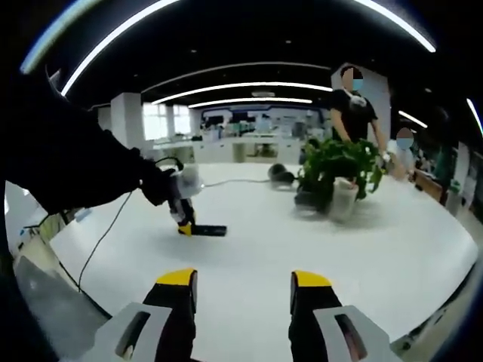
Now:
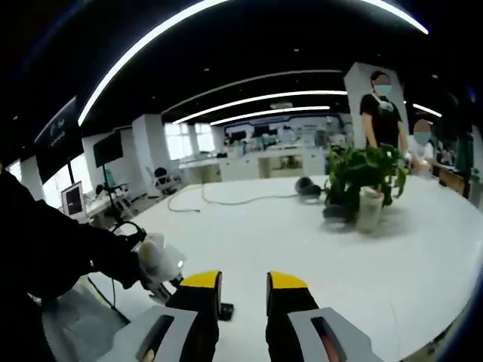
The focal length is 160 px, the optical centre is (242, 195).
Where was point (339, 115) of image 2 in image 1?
[320, 110]
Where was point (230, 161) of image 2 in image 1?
[205, 144]
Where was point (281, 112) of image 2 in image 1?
[262, 101]
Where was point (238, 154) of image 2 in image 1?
[213, 138]
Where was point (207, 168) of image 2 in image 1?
[181, 150]
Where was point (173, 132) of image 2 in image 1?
[151, 112]
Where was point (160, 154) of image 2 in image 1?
[135, 133]
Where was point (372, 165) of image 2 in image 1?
[349, 157]
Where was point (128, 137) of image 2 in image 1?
[105, 115]
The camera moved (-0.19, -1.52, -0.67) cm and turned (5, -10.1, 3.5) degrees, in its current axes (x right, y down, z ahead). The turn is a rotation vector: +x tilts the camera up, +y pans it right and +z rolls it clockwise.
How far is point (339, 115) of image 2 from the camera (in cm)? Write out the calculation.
Match in image 1: (320, 110)
Lens distortion: too large to triangulate
Estimated depth: about 346.5 cm
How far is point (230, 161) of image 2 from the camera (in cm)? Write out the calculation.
Match in image 1: (205, 144)
Lens distortion: small
Corrected for the turn = (205, 144) rotated by (-5, 10.1, -3.5) degrees = (232, 161)
Disparity in x = 232 - 230 = 2 px, too small to triangulate
Estimated depth: about 293.1 cm
